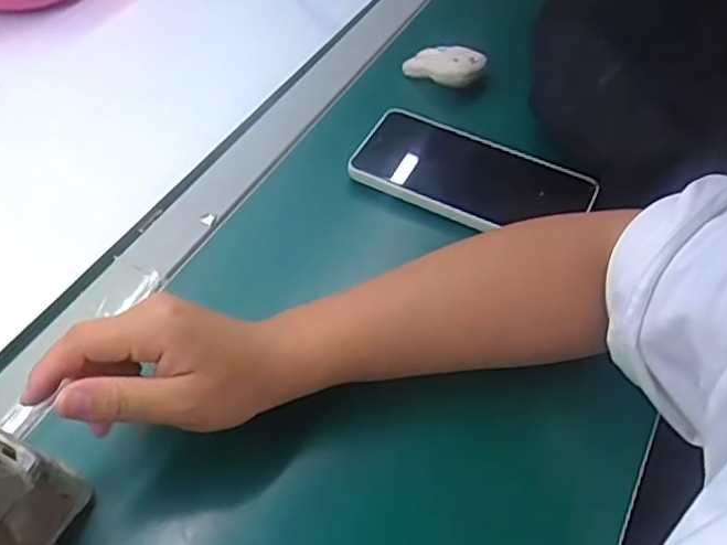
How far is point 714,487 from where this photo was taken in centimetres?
29.7

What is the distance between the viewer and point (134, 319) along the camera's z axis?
0.996ft

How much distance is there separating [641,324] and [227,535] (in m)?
0.23

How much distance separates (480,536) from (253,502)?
0.12 meters

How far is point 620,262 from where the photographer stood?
338 millimetres

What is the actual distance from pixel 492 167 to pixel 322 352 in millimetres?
223

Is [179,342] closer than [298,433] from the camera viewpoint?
Yes

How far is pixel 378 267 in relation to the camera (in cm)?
53.1

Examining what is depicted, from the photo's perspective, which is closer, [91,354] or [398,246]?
[91,354]

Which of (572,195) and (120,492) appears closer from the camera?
(120,492)

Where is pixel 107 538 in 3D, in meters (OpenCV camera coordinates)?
(-0.129, 0.135, 0.335)

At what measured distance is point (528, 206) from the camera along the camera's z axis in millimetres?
473

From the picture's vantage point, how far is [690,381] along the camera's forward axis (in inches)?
12.42

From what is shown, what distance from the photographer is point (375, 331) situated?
35.5 centimetres

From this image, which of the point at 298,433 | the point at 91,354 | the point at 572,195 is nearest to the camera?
the point at 91,354

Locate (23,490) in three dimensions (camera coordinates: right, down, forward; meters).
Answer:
(-0.147, 0.094, 0.285)

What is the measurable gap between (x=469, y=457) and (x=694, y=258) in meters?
0.15

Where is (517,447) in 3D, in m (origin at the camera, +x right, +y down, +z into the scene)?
(0.085, 0.096, 0.373)

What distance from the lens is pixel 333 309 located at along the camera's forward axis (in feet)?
1.18

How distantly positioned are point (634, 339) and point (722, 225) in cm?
6.5

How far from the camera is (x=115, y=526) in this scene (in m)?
0.34

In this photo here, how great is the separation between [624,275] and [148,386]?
0.764 feet

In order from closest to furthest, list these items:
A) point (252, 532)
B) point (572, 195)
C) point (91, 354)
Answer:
point (91, 354), point (252, 532), point (572, 195)
